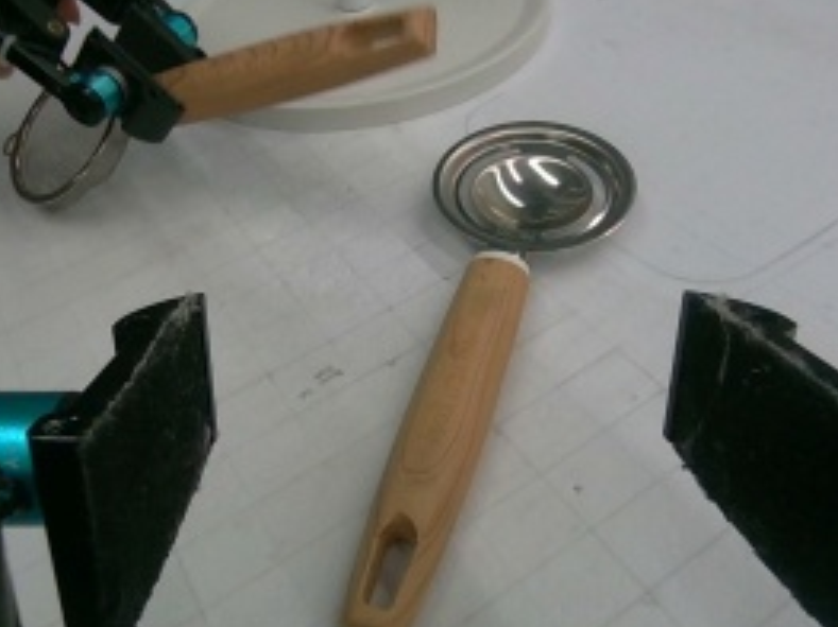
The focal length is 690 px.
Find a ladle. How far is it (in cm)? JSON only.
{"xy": [536, 183], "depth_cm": 25.3}
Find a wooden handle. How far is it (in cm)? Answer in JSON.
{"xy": [447, 421], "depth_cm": 18.3}
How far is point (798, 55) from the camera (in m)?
0.308
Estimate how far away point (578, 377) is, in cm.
20.8
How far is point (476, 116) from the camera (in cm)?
30.7
